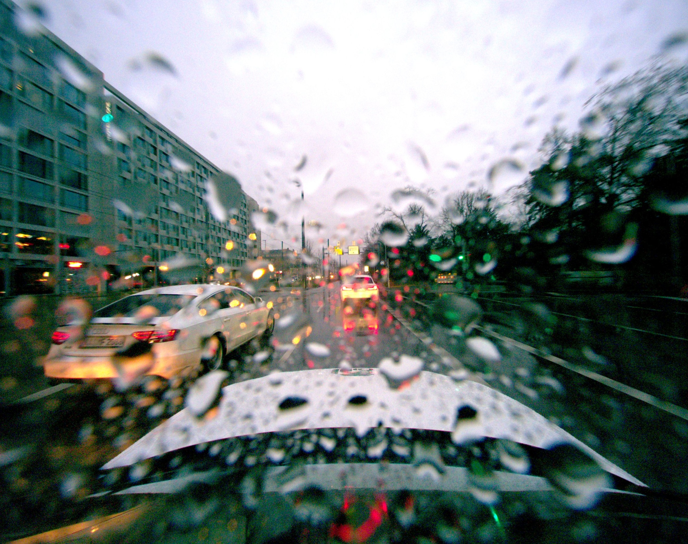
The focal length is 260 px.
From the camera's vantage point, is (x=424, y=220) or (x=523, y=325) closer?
(x=523, y=325)

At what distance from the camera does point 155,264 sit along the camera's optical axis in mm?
47637

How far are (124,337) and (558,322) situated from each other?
9.41 meters

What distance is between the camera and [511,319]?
776 centimetres

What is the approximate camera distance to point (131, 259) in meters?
43.9

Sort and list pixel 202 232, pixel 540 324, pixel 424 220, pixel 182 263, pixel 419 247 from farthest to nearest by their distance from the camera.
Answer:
pixel 202 232, pixel 182 263, pixel 424 220, pixel 419 247, pixel 540 324

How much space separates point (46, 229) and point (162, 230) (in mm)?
18067

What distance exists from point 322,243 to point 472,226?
28696mm

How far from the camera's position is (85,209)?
128 ft

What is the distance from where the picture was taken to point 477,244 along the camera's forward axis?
160 feet

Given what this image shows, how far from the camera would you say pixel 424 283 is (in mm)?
32385

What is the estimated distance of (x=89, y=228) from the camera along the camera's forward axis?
3908 cm

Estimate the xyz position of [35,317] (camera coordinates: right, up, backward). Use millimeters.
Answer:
(-3372, -497, -2774)

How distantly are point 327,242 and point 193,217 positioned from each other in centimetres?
3508

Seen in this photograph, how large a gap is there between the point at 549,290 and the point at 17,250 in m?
54.9

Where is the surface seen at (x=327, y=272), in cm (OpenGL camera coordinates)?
(-427, -47, -5112)

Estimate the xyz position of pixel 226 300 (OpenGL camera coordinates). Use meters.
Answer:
(-2.18, -0.53, -4.58)

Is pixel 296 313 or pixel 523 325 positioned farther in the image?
pixel 296 313

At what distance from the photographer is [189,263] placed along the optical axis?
59015 millimetres

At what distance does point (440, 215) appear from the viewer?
2172 inches

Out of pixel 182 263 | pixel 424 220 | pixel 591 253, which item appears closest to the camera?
pixel 591 253

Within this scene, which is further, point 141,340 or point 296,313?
point 296,313

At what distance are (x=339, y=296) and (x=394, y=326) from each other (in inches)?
107
